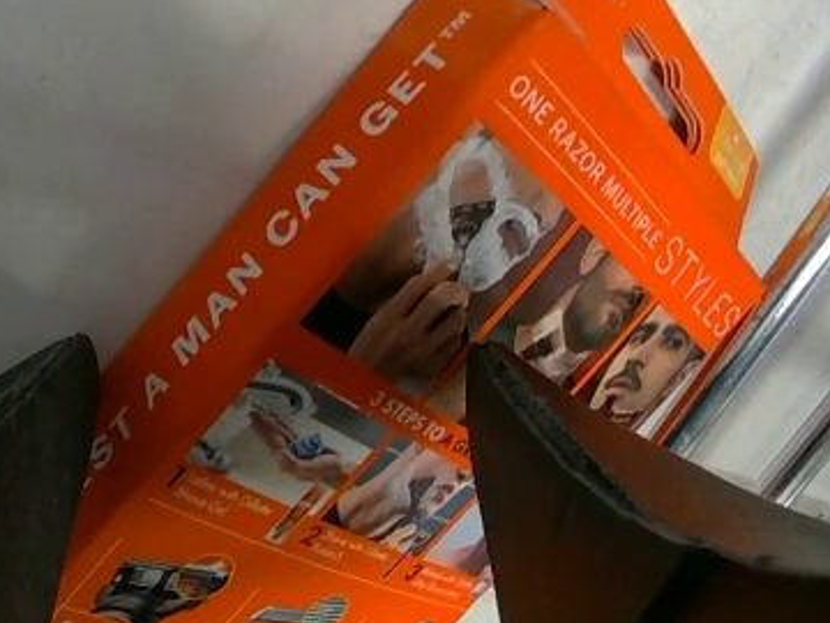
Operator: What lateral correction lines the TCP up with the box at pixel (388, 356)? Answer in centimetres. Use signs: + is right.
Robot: +1.7
